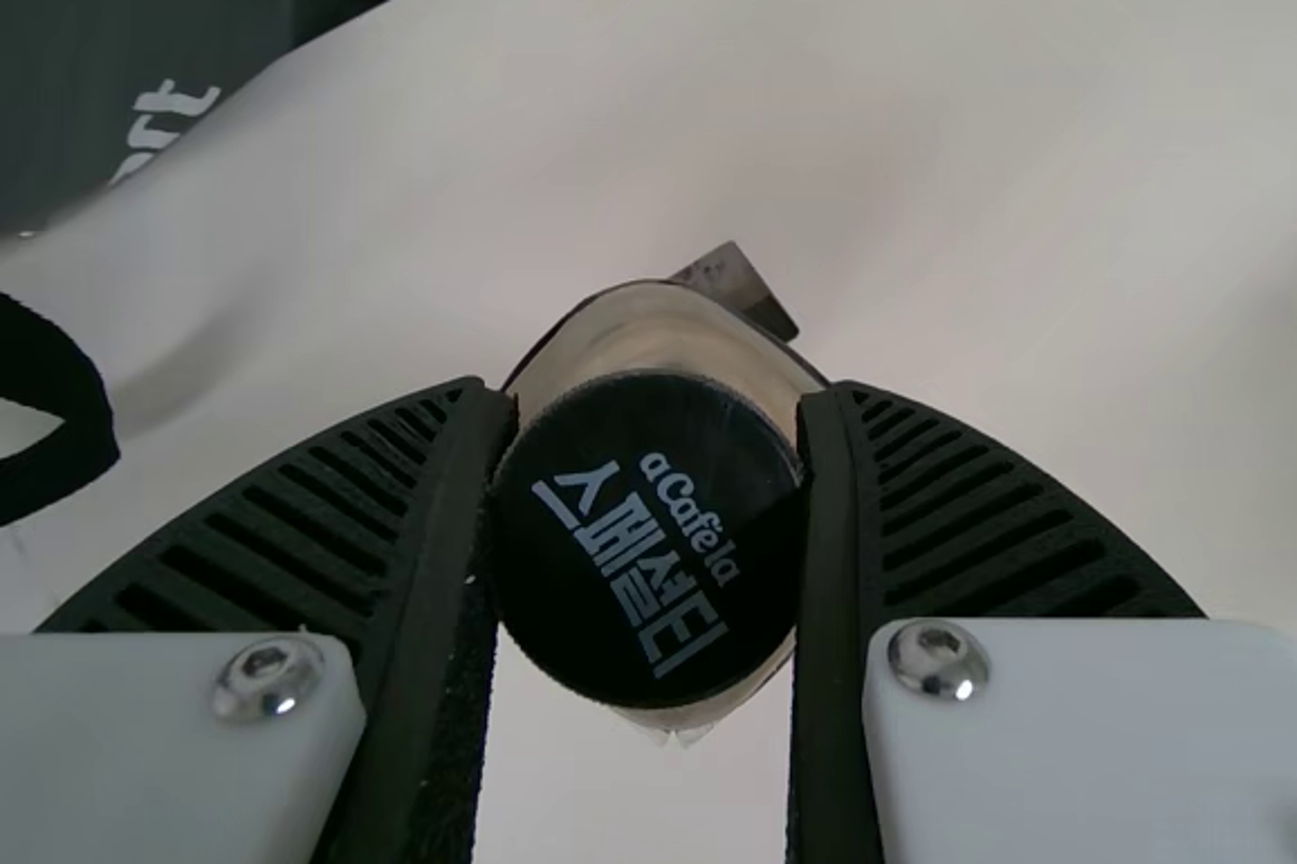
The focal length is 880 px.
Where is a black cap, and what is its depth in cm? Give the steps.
Location: (645, 501)
Endpoints: (647, 371), (647, 708)
Size in the image = 708 - 371 = 337 px
Real size ≈ 3.9 cm
Distance from the camera = focal length × real size / size in the image = 880 × 3.9 / 337 = 10.2 cm
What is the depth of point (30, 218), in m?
0.36
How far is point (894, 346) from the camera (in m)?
0.35
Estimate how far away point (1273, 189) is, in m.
0.38
